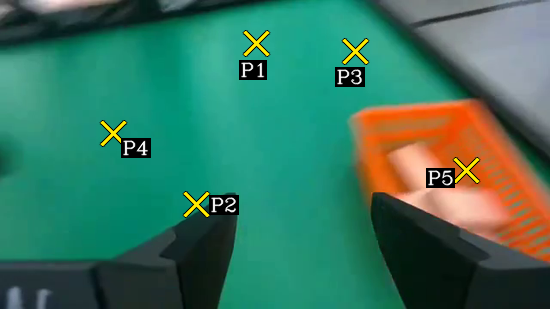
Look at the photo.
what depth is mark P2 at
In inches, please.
10.0 inches.

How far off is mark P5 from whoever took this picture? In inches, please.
9.5 inches.

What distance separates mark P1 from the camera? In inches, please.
16.1 inches.

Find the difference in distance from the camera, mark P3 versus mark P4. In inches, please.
3.5 inches.

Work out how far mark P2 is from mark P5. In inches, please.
9.5 inches.

